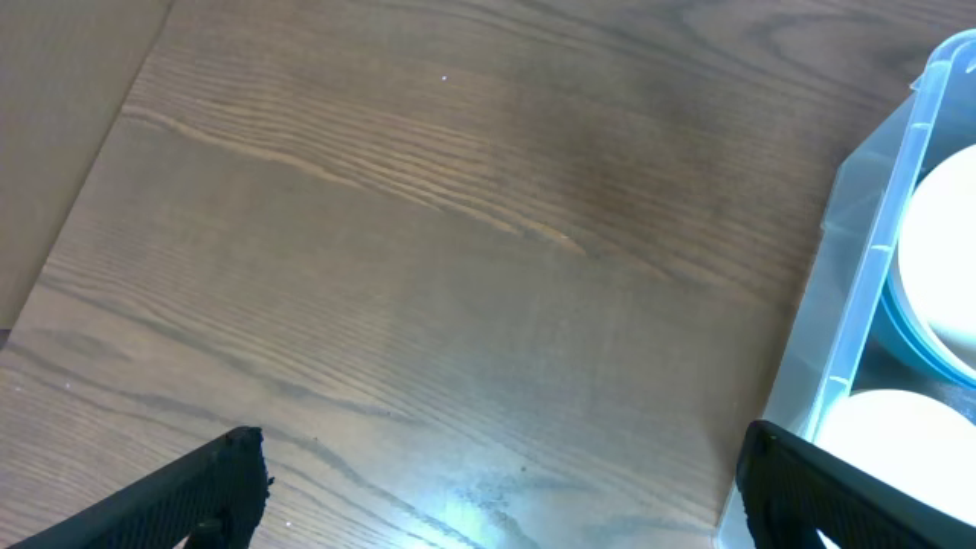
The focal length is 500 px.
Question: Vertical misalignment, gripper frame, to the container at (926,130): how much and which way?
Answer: 2.4 centimetres up.

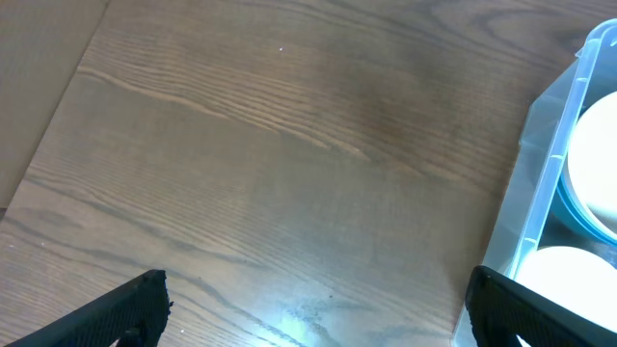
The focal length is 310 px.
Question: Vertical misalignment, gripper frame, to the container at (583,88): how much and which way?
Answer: 1.9 centimetres up.

